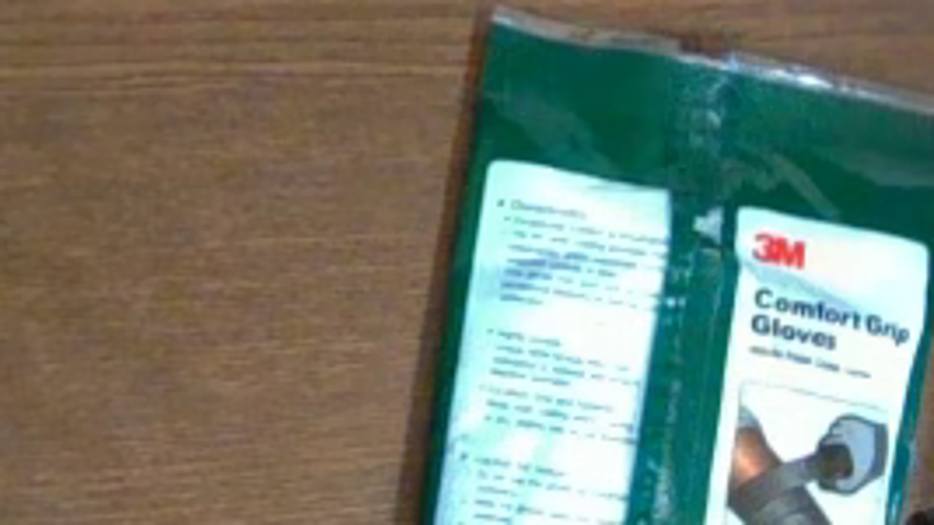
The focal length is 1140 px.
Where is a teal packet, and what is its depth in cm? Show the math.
Location: (697, 239)
Edge pixels: (435, 410), (907, 474)
Apparent span = √((907 - 435)² + (474 - 410)²) = 476 px
True span ≈ 13.2 cm
Depth = focal length · true span / apparent span = 1140 · 13.2 / 476 = 31.6 cm
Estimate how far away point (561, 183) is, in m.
0.318
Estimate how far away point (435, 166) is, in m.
0.326
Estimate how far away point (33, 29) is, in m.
0.321
